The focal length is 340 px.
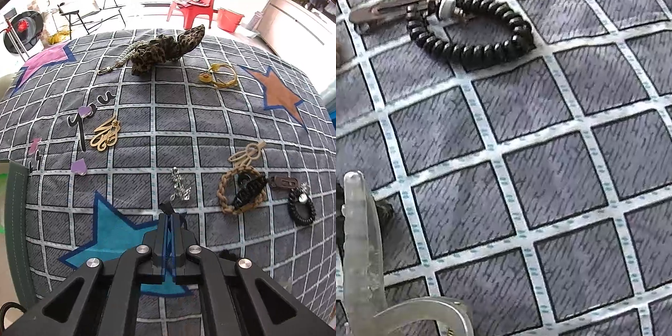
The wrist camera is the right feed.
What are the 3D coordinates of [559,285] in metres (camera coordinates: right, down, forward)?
(0.025, 0.047, 0.136)

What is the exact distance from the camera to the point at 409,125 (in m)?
0.159

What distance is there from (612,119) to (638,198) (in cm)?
3.7

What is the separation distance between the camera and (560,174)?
149 millimetres

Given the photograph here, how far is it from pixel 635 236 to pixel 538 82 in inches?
3.15

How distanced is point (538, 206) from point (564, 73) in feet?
0.214

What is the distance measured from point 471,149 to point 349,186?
0.057 metres

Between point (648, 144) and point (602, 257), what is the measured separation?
5.6cm

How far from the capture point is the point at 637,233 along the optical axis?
0.141 m

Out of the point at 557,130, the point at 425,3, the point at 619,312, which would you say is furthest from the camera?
the point at 425,3

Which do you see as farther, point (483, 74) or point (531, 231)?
point (483, 74)

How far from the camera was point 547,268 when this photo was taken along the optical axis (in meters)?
0.138

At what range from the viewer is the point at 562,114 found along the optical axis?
0.156 metres

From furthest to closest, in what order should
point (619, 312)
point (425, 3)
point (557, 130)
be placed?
1. point (425, 3)
2. point (557, 130)
3. point (619, 312)

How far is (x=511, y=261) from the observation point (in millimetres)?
139

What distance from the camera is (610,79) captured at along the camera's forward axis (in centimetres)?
15.9

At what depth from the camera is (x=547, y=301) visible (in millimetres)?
134

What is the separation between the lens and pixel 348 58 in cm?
17.3

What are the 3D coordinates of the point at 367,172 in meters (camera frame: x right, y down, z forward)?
(-0.064, 0.001, 0.154)

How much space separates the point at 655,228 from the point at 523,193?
0.062m

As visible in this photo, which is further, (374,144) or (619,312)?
(374,144)

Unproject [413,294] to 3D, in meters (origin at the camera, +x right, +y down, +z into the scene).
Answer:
(-0.038, 0.054, 0.137)

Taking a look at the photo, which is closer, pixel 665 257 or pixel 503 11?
pixel 665 257
